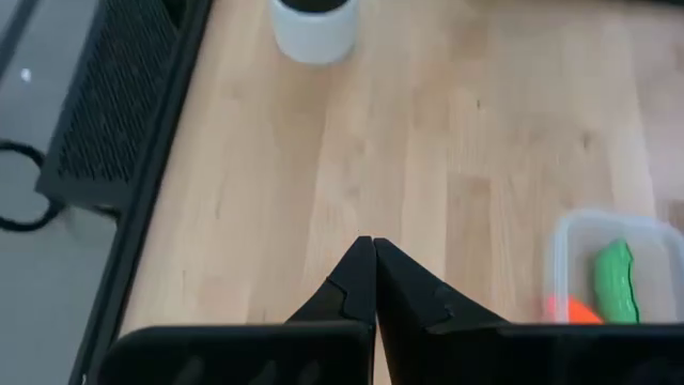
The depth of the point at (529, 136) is 396 millimeters.
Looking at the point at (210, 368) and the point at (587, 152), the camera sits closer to the point at (210, 368).
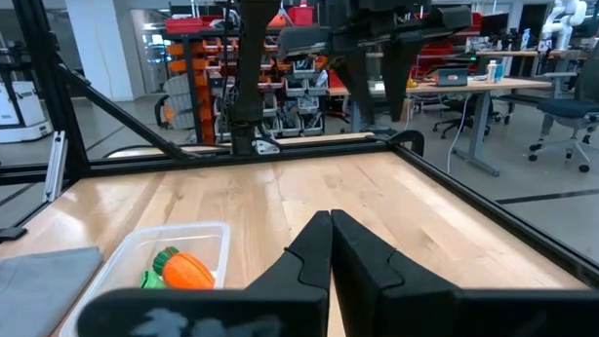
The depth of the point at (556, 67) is 3529 millimeters.
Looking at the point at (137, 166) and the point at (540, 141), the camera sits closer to the point at (137, 166).
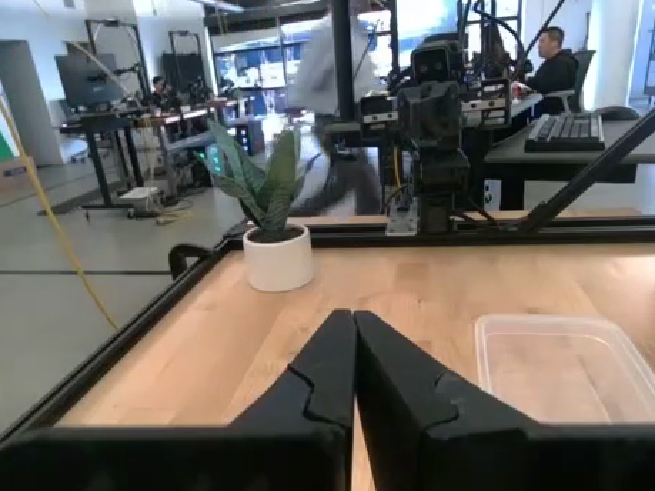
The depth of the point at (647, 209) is 833 millimeters.
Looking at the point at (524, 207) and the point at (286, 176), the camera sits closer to the point at (286, 176).
